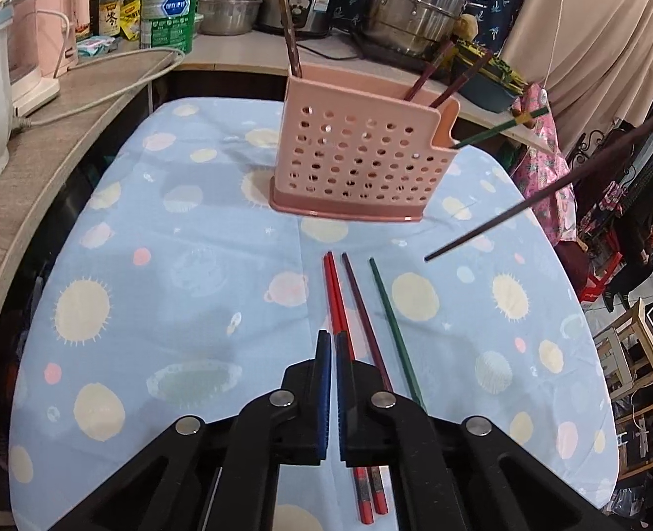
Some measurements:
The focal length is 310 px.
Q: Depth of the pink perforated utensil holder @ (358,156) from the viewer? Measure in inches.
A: 10.6 inches
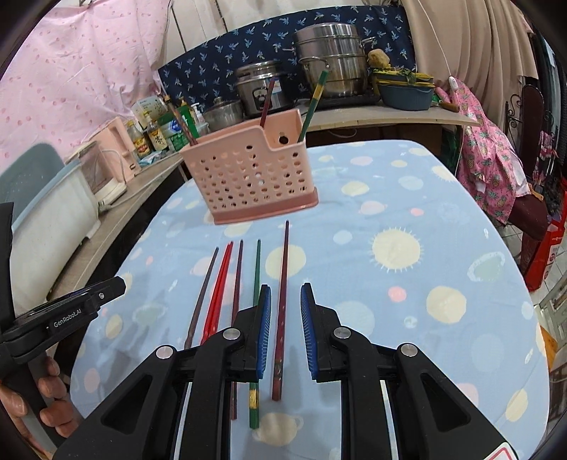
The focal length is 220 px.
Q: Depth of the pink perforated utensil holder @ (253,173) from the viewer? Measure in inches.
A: 12.0 inches
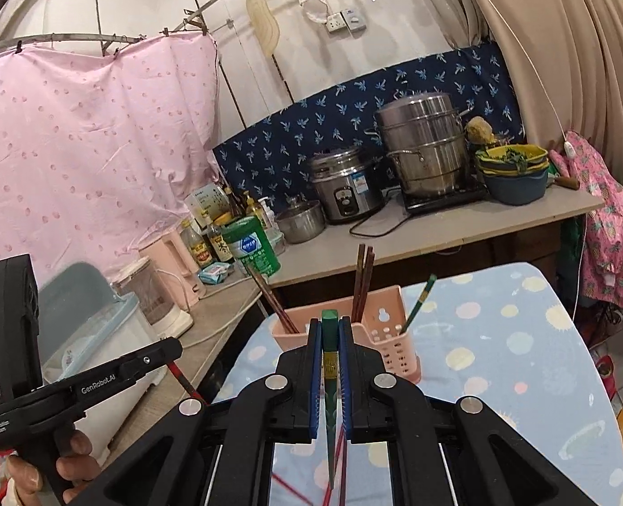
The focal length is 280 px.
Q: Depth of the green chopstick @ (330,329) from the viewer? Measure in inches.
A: 4.5 inches
